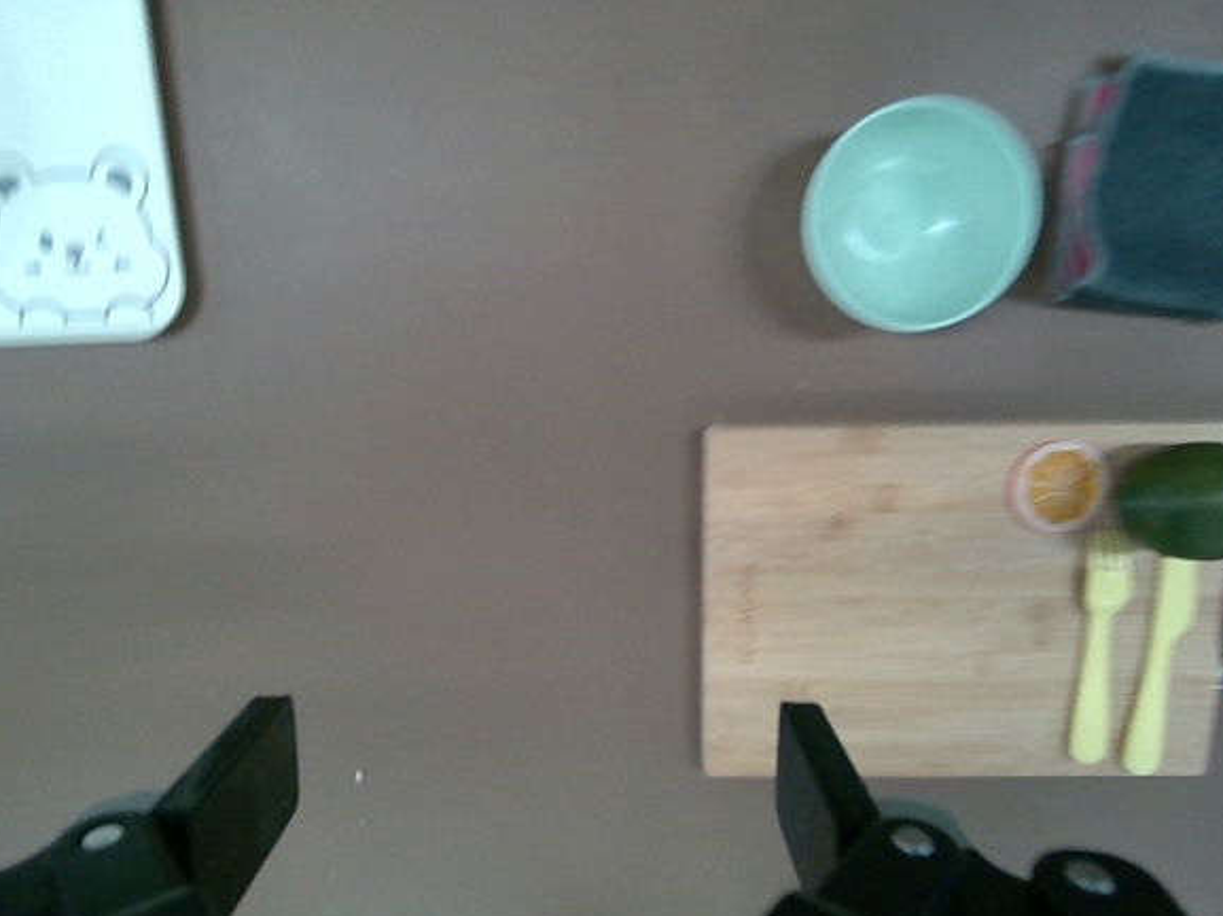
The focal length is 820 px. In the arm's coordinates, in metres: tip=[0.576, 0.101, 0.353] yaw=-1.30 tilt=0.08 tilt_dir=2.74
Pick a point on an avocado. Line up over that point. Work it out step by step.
Avocado: at (1198, 499)
Where the gripper would land: (603, 418)
Gap right in the image ≈ 0.326 m
Gap up in the image ≈ -0.034 m
Image right, in the arm's axes = (cos(yaw), sin(yaw)) = (cos(-1.30), sin(-1.30)) = (0.267, -0.964)
Image up, in the arm's axes = (-sin(yaw), cos(yaw)) = (0.964, 0.267)
Move = gap right × image right + gap up × image up = 0.326 × (0.267, -0.964) + (-0.034) × (0.964, 0.267) = (0.054, -0.323) m
New position = tip + move = (0.576, 0.101) + (0.054, -0.323) = (0.630, -0.222) m
Distance to move = √(0.054² + (-0.323)²) = 0.327 m
Lined up before the move (within 0.02 m)? 0.327 ≥ 0.02, so no
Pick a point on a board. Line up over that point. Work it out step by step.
Board: at (891, 592)
Where the gripper would land: (603, 418)
Gap right in the image ≈ 0.181 m
Gap up in the image ≈ -0.110 m
Image right, in the arm's axes = (cos(yaw), sin(yaw)) = (cos(-1.30), sin(-1.30)) = (0.267, -0.964)
Image up, in the arm's axes = (-sin(yaw), cos(yaw)) = (0.964, 0.267)
Move = gap right × image right + gap up × image up = 0.181 × (0.267, -0.964) + (-0.110) × (0.964, 0.267) = (-0.058, -0.204) m
New position = tip + move = (0.576, 0.101) + (-0.058, -0.204) = (0.518, -0.103) m
Distance to move = √((-0.058)² + (-0.204)²) = 0.212 m
Lined up before the move (within 0.02 m)? 0.212 ≥ 0.02, so no
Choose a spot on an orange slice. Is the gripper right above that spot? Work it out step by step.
Orange slice: at (1060, 486)
Where the gripper would land: (603, 418)
Gap right in the image ≈ 0.278 m
Gap up in the image ≈ -0.041 m
Image right, in the arm's axes = (cos(yaw), sin(yaw)) = (cos(-1.30), sin(-1.30)) = (0.267, -0.964)
Image up, in the arm's axes = (-sin(yaw), cos(yaw)) = (0.964, 0.267)
Move = gap right × image right + gap up × image up = 0.278 × (0.267, -0.964) + (-0.041) × (0.964, 0.267) = (0.035, -0.279) m
New position = tip + move = (0.576, 0.101) + (0.035, -0.279) = (0.611, -0.178) m
Distance to move = √(0.035² + (-0.279)²) = 0.281 m
Lined up (within 0.02 m)? 0.281 ≥ 0.02, so no
